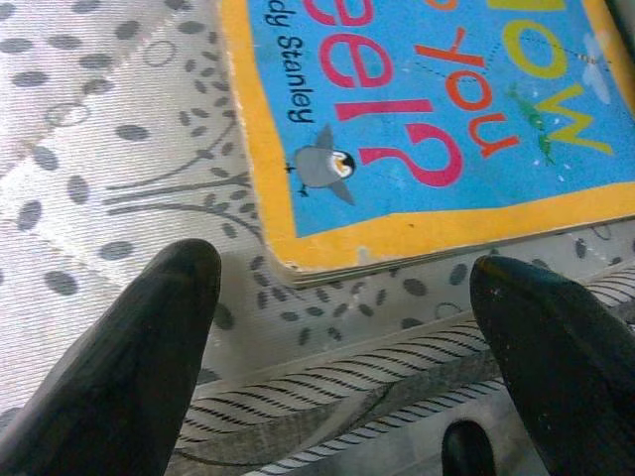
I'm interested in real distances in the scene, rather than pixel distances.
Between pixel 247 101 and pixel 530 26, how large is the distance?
113 millimetres

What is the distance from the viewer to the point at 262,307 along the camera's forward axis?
0.108 metres

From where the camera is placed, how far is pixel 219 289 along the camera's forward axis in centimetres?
10.4

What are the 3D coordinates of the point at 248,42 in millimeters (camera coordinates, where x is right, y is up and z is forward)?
(-23, 61, 125)

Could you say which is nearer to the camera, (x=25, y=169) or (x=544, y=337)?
(x=544, y=337)

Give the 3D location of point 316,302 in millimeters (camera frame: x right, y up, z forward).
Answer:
(-2, -18, 110)

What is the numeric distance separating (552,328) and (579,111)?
112 millimetres

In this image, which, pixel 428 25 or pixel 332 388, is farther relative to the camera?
pixel 428 25

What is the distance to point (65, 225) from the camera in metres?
0.105

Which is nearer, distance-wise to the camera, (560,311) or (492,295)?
(560,311)

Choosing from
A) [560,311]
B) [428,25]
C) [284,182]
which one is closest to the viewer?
[560,311]

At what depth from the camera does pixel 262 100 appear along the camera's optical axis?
0.120 metres

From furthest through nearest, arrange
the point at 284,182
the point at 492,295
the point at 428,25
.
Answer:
the point at 428,25
the point at 284,182
the point at 492,295

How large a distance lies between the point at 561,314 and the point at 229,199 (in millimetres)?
83

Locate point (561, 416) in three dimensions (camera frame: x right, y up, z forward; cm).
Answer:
(4.0, -3.0, 6.8)

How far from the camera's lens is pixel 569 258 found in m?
0.130

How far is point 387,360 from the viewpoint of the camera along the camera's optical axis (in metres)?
0.111

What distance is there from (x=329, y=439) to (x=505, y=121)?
11.6cm

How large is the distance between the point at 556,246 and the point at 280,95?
0.098m

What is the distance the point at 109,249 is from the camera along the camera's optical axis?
0.345ft

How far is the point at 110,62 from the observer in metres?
0.121

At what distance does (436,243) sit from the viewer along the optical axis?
4.68 inches

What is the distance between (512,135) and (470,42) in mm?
37
